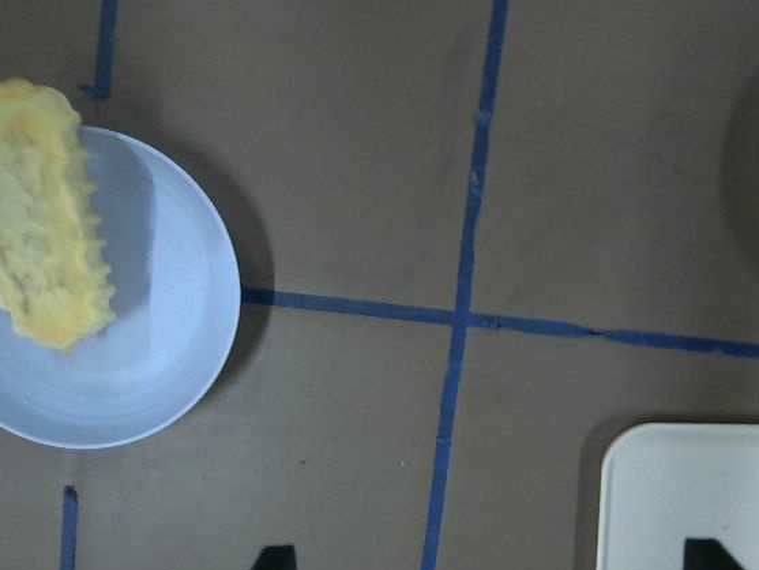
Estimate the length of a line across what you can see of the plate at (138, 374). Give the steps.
Actual span ≈ 18.9 cm
Opposite edges: (64, 446), (185, 171)
Span in the image = √((185 - 64)² + (446 - 171)²) = 300 px
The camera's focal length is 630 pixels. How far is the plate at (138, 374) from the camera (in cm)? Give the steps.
Depth = focal length × actual span / span in the image = 630 × 18.9 / 300 = 39.7 cm
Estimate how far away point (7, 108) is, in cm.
33.5
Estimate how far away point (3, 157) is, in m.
0.342
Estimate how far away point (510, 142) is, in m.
0.406
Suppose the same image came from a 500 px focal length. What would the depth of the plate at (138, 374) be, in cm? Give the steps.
Depth = focal length × actual span / span in the image = 500 × 18.9 / 300 = 31.5 cm
